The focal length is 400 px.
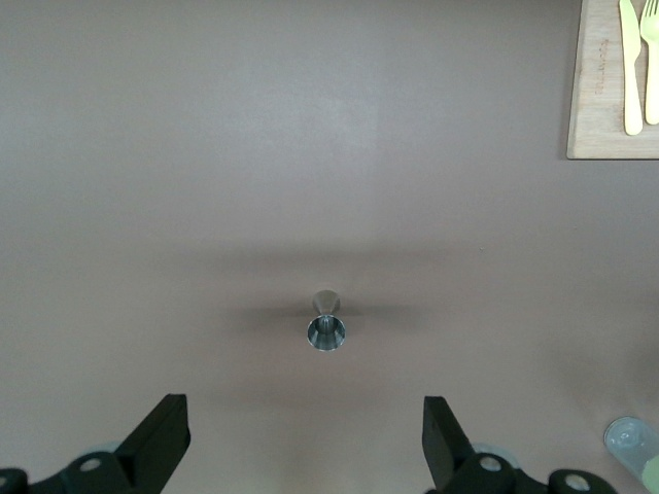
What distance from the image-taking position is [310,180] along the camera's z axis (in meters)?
0.561

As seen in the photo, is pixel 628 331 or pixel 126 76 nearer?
pixel 126 76

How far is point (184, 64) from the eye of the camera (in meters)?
0.524

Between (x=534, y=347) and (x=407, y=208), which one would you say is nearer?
(x=407, y=208)

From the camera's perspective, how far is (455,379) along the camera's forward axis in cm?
62.9

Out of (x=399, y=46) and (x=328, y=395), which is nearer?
(x=399, y=46)

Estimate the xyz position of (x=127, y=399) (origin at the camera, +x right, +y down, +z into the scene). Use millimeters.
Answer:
(-323, 233, 621)

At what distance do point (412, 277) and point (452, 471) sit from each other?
1.593 ft

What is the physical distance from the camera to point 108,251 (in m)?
0.573

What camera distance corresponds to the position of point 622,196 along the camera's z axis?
574mm

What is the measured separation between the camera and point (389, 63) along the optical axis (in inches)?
20.91

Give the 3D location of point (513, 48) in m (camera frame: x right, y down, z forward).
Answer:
(0.242, -0.272, 0.531)

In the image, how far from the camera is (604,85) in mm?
526

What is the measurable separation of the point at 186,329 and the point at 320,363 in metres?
0.210

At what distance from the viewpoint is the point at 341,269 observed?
23.18 inches

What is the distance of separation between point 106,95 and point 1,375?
0.456 m

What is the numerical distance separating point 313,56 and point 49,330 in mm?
556

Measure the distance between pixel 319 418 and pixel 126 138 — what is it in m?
0.506

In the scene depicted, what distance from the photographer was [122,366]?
0.610 m

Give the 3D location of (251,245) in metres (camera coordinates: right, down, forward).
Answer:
(-0.117, -0.008, 0.577)

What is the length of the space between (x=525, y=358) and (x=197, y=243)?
1.748ft
